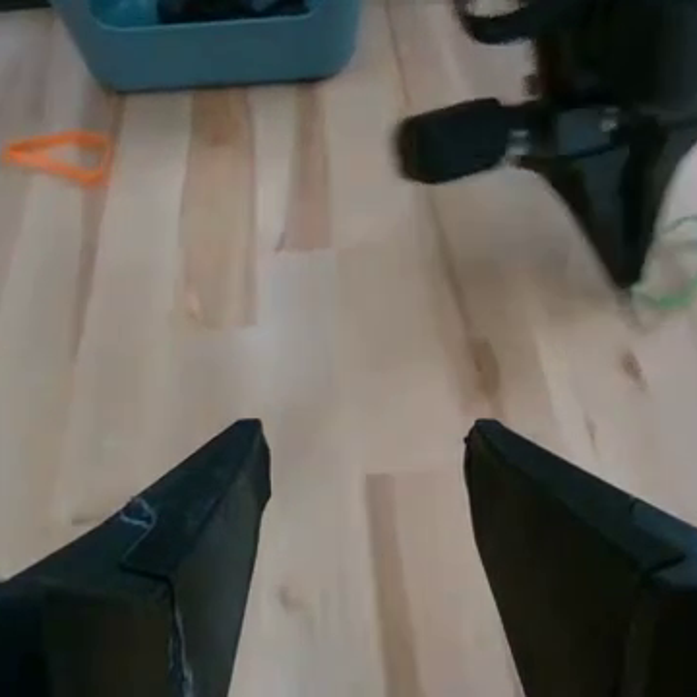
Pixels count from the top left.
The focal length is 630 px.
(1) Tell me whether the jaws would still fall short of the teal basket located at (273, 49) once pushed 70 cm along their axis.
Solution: no
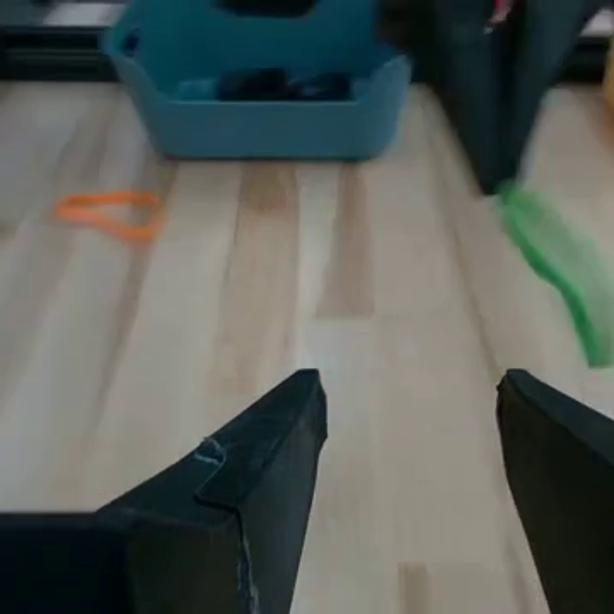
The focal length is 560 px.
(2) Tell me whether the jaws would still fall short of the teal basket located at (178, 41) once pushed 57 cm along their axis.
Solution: no
